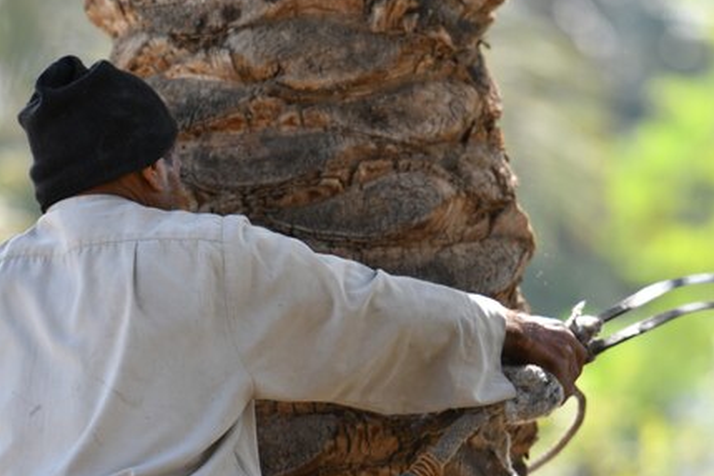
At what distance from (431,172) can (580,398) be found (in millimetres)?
568

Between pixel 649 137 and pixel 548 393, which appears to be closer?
pixel 548 393

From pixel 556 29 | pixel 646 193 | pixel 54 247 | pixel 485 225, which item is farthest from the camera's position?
pixel 556 29

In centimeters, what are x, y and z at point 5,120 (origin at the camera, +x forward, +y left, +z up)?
(5317, 503, 168)

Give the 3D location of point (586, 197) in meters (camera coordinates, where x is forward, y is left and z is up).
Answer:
(60.25, -3.73, 0.66)

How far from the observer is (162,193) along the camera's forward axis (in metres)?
7.06

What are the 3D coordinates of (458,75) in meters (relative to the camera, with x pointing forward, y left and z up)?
(8.05, -0.22, 0.35)

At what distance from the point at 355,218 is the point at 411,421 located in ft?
1.47

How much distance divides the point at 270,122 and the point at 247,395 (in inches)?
49.1

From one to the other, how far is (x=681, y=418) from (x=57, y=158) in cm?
3450

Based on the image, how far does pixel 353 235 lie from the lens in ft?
24.9

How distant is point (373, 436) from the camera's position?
743 centimetres

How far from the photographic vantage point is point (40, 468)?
6422mm

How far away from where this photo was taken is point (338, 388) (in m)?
6.75

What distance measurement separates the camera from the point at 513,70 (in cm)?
5923

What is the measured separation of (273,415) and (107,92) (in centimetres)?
93

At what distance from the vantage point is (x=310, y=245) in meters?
7.55

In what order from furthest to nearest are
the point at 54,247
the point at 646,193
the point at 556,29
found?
1. the point at 556,29
2. the point at 646,193
3. the point at 54,247

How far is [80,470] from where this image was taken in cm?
632

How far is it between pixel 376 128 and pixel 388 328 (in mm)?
1103

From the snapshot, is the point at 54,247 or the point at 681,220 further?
the point at 681,220

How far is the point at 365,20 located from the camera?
7782 millimetres

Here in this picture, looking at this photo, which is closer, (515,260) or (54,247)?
(54,247)
